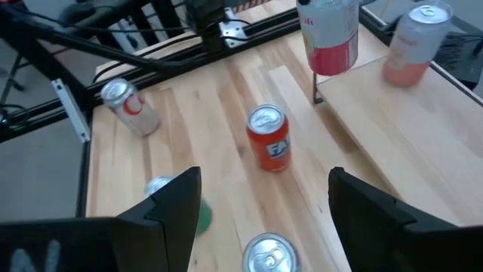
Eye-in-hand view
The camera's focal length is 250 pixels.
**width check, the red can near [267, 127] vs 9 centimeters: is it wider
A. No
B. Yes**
A. No

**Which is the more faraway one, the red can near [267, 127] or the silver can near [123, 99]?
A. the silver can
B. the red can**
A. the silver can

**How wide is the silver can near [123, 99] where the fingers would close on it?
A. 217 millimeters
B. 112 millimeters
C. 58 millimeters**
C. 58 millimeters

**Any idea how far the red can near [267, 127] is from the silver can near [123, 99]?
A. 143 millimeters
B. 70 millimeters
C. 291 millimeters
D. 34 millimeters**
C. 291 millimeters

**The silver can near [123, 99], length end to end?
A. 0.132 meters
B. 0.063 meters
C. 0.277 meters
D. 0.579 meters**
A. 0.132 meters

